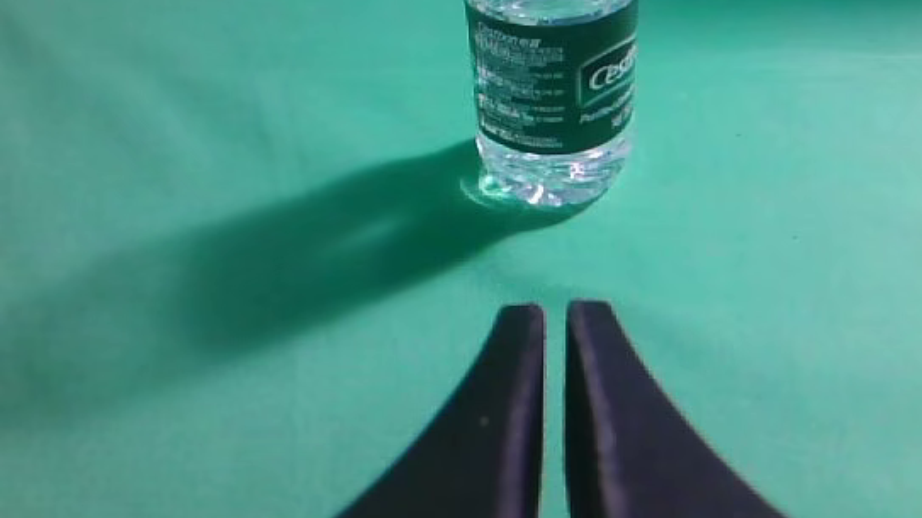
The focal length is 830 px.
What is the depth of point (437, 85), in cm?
38.6
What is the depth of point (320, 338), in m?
0.279
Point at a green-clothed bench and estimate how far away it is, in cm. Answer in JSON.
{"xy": [849, 279], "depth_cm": 29.3}
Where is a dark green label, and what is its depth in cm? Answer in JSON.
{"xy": [552, 85], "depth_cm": 27.9}
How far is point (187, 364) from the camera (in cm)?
27.3
